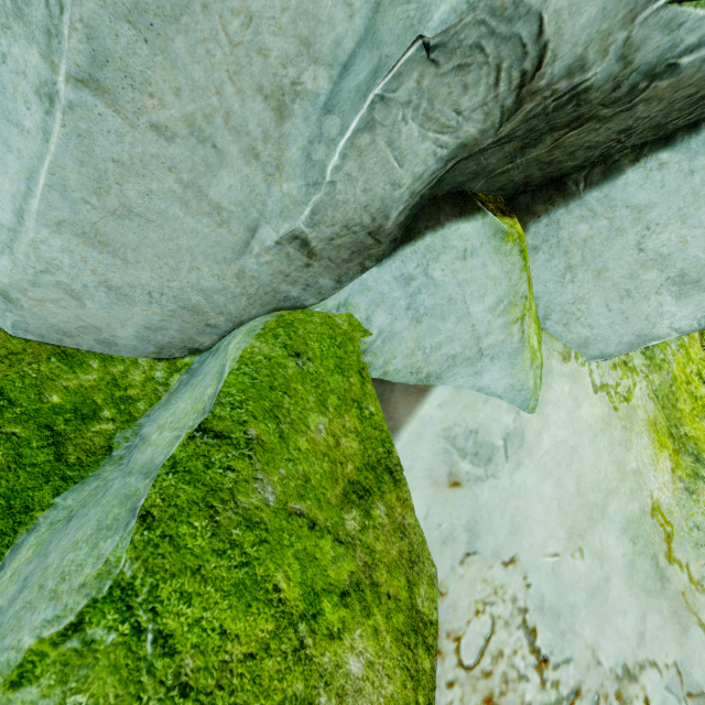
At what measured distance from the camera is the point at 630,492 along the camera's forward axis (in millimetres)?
2137

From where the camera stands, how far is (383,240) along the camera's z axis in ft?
5.41

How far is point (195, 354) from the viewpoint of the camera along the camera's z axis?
2.16 meters

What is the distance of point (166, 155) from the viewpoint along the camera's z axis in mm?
1208

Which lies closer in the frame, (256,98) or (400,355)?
(256,98)

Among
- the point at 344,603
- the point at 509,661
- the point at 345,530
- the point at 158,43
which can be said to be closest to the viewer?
the point at 158,43

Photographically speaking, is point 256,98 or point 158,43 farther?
point 256,98

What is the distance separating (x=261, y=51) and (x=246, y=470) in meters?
1.31

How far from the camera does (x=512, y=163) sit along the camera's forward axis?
153 centimetres

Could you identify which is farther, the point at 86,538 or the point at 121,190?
the point at 121,190

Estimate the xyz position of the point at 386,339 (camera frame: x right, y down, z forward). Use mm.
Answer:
(186, -70, 1949)

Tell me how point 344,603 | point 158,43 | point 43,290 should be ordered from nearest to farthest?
point 158,43 < point 344,603 < point 43,290

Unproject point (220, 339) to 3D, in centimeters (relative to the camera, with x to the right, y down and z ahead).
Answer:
(-75, -7, 202)

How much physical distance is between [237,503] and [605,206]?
7.16ft

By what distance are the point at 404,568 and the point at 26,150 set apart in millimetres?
2063

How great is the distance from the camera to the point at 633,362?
2424mm

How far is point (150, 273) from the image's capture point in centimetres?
153

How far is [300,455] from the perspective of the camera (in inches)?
54.5

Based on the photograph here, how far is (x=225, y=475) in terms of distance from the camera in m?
1.16

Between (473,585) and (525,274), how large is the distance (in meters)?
1.55

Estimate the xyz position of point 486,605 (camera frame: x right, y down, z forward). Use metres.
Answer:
(0.64, 1.21, 1.69)

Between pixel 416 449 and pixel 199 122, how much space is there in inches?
65.5

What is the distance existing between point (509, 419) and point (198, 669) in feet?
5.68
